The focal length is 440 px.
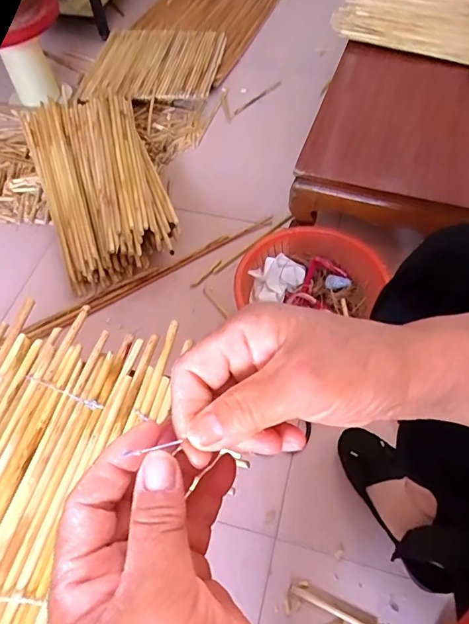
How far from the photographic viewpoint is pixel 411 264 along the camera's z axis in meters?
0.376

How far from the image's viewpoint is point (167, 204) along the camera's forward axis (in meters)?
0.912

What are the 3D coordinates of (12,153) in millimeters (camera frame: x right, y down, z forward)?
(-557, -397, 1113)

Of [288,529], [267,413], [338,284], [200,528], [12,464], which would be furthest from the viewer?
[338,284]

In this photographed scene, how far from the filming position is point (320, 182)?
78.1 centimetres

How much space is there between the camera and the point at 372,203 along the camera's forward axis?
776 mm

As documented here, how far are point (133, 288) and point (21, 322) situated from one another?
412 millimetres

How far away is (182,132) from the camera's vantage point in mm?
1134

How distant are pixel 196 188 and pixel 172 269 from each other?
1.088 feet

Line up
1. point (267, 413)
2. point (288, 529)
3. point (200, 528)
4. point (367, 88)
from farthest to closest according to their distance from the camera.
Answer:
point (367, 88) > point (288, 529) > point (200, 528) > point (267, 413)

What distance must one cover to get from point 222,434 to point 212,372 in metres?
0.028

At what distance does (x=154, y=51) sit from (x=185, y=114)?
31.7 cm

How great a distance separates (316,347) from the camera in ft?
0.623

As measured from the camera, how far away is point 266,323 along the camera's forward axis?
20.1cm

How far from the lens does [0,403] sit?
1.451 feet

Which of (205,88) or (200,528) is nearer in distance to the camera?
(200,528)

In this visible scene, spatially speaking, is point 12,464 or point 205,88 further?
point 205,88

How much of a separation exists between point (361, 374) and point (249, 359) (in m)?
0.050

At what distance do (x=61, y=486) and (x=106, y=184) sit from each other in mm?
683

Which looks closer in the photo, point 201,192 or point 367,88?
point 367,88

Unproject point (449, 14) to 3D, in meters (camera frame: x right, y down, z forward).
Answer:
(0.505, -0.700, 1.043)

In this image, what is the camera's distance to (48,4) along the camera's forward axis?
1063 mm

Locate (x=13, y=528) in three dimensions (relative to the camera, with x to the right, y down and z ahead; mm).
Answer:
(-191, 188, 385)
